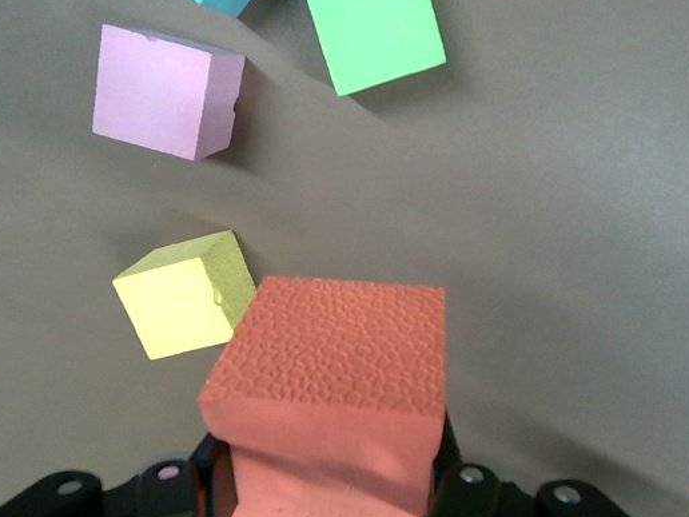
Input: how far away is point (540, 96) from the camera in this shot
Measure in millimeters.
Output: 316
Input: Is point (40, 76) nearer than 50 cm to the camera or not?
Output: Yes
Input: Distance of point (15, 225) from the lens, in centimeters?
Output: 39.1
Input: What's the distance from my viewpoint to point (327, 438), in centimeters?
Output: 11.9
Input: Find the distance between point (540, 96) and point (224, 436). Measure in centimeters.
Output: 28.0
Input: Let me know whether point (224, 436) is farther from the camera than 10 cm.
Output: Yes
